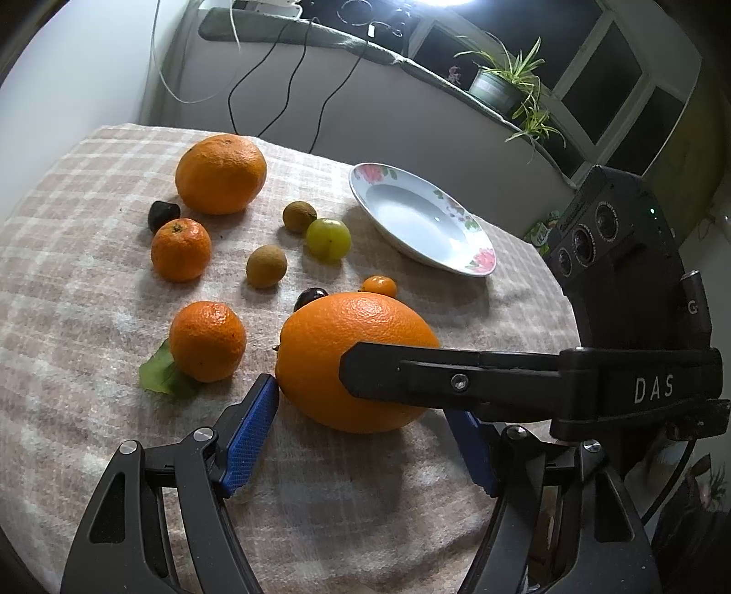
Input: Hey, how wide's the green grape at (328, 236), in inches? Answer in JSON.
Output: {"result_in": 1.3}
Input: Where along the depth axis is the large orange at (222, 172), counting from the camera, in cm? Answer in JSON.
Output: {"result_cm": 16.2}
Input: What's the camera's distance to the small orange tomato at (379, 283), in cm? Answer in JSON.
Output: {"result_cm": 19.0}
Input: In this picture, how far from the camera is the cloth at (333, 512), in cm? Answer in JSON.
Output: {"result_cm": 10.4}
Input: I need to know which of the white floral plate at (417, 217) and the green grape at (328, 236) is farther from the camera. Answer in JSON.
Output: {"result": "white floral plate"}
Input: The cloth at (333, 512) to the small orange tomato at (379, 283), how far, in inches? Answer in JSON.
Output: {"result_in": 5.6}
